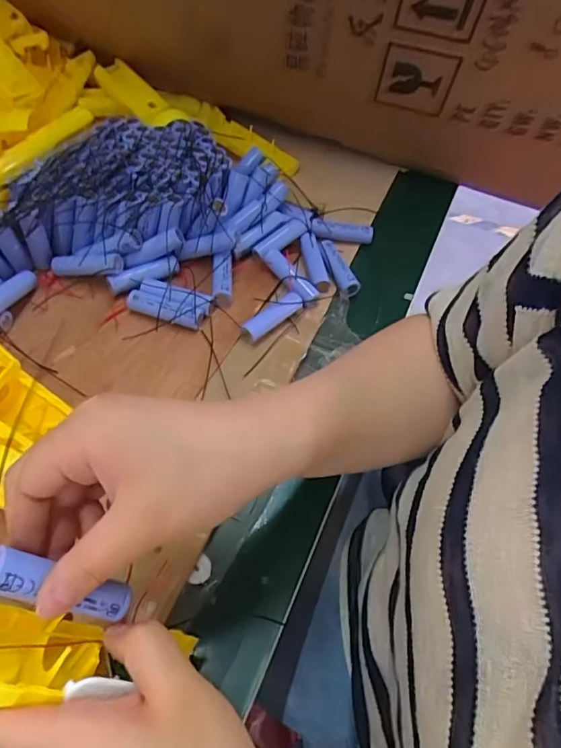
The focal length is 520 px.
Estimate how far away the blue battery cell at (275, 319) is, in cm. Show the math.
Edges: (245, 335), (299, 296)
Actual size ≈ 6.0 cm
Size in the image = √((299 − 245)² + (335 − 296)²) = 67 px
Depth = focal length × actual size ÷ size in the image = 520 × 6.0 ÷ 67 = 46.6 cm
